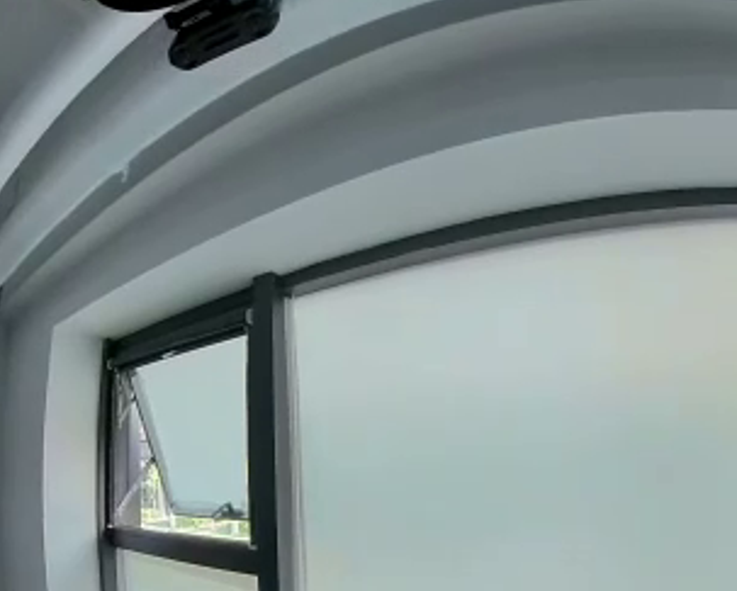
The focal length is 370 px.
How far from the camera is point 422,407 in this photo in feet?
3.012

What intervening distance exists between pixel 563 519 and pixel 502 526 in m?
0.143

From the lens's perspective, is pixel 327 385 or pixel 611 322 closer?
pixel 611 322

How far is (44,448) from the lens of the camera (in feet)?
3.101

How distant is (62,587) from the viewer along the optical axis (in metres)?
0.753

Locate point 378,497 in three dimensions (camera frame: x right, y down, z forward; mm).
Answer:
(41, 513, 857)

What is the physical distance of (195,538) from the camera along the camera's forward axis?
0.873 metres

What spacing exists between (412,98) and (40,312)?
1616 mm

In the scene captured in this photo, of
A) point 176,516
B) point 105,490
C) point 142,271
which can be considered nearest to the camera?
point 142,271

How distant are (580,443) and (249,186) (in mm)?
999

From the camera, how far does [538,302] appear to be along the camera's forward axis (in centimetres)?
93.0

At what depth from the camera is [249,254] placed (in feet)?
3.305

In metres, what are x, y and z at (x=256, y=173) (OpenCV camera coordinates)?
(-0.269, -0.317, 0.933)

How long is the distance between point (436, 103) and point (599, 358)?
66.5cm

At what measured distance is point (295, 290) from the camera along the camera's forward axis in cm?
114.4

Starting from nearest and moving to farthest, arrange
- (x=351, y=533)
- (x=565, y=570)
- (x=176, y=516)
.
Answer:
(x=565, y=570)
(x=351, y=533)
(x=176, y=516)

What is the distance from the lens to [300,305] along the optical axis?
115.5cm

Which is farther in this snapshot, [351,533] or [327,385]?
[327,385]

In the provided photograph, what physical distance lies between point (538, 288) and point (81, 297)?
4.761 feet

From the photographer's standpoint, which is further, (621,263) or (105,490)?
(105,490)

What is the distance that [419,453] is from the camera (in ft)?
2.866

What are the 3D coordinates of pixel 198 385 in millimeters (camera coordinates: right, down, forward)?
(-634, 313, 1251)

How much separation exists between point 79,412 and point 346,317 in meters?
1.128
